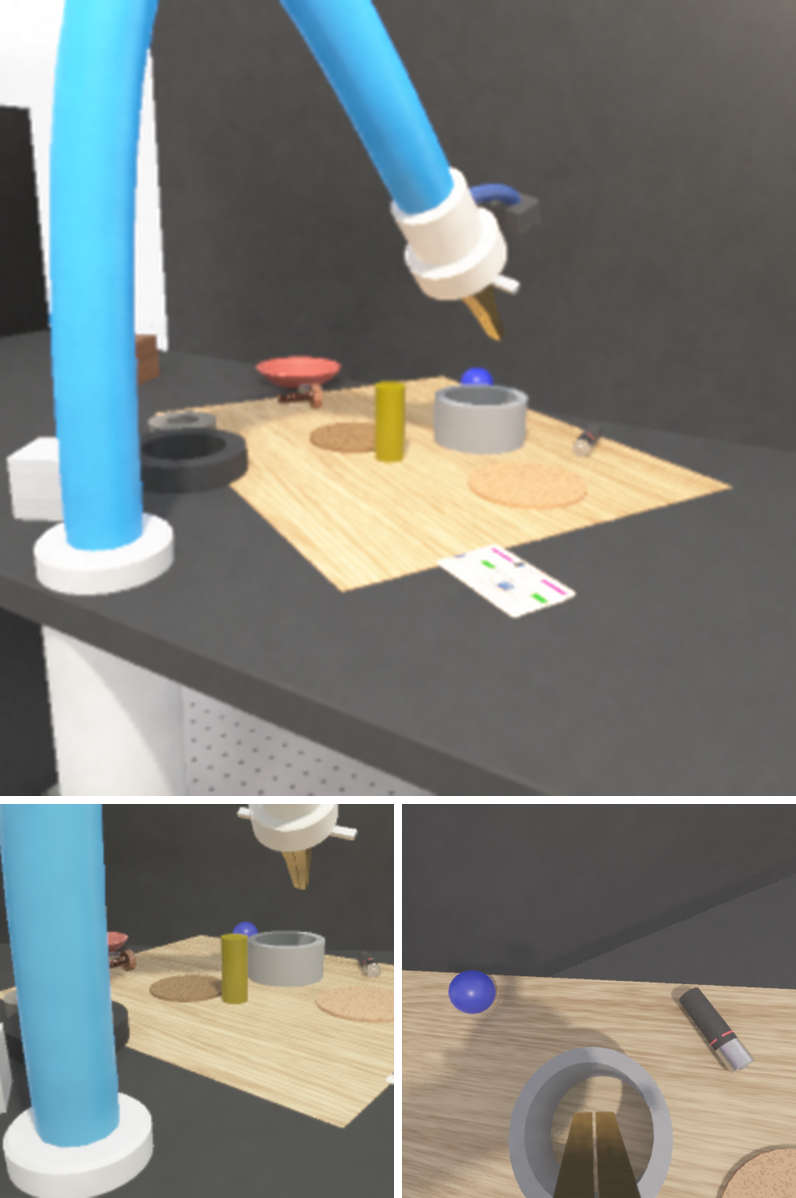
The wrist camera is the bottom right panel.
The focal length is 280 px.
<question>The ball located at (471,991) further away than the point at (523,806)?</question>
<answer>no</answer>
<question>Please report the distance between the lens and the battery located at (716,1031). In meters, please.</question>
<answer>0.203 m</answer>
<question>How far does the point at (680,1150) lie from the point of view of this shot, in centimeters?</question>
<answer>19.2 cm</answer>
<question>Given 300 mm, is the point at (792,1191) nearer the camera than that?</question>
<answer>yes</answer>
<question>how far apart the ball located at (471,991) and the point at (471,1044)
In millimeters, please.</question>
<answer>52 mm</answer>
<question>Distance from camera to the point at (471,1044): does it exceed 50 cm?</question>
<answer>no</answer>
